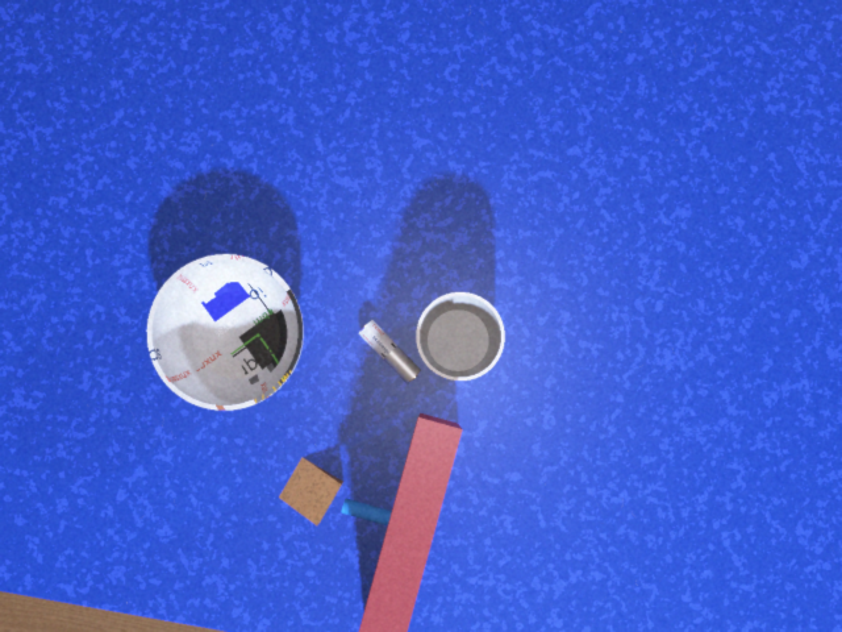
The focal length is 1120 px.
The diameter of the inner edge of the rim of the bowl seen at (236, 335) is 5.0 inches.
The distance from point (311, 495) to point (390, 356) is 5.7 inches.
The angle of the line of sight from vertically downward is 4 deg.
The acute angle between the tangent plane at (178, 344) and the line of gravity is 36 deg.
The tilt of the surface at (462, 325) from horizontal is 0 deg.
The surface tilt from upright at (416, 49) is 90 deg.
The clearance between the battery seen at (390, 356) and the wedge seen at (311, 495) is 4.2 inches.
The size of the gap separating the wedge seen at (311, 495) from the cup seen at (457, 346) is 5.2 inches.
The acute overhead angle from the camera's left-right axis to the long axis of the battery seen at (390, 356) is 46 deg.
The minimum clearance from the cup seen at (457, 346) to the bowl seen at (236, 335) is 3.9 inches.
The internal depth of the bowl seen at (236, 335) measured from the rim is 2.2 inches.
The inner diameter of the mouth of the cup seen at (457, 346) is 2.7 inches.
